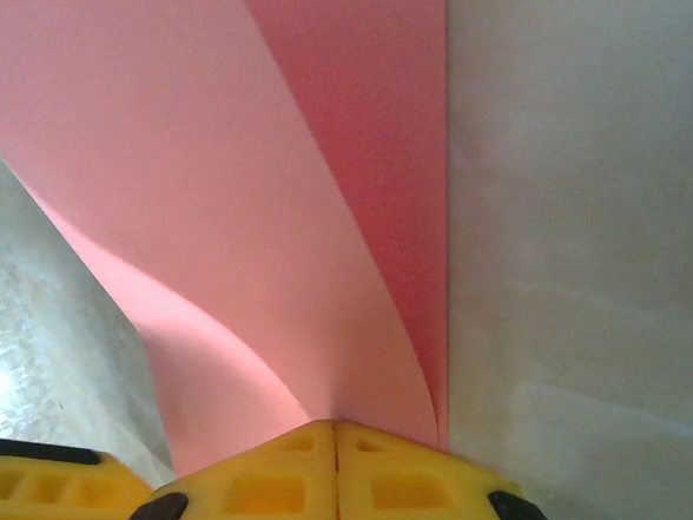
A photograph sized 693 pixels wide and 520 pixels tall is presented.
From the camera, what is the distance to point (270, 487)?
0.070m

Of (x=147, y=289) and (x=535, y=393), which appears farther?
(x=147, y=289)

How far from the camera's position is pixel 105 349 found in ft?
0.521

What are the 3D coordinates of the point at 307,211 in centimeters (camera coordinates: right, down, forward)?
(-0.6, -0.8, 7.4)

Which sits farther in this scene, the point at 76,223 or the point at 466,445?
the point at 76,223

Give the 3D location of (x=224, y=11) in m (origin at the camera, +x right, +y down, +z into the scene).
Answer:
(-0.019, -0.039, 0.072)

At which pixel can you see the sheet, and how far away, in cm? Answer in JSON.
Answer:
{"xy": [198, 157], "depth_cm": 8.7}

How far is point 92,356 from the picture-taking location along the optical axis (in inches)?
6.69

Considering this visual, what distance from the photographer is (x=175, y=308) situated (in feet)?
0.371

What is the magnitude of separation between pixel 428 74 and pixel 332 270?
3.2 centimetres

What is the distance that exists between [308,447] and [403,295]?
0.106ft

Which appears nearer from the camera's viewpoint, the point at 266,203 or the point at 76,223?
the point at 266,203

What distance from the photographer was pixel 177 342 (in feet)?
0.388

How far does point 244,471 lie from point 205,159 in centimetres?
5.5

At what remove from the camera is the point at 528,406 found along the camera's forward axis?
6.1 cm

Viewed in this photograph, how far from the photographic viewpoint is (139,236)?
0.113m

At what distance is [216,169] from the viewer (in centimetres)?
8.5

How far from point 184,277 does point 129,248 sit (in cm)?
2.5
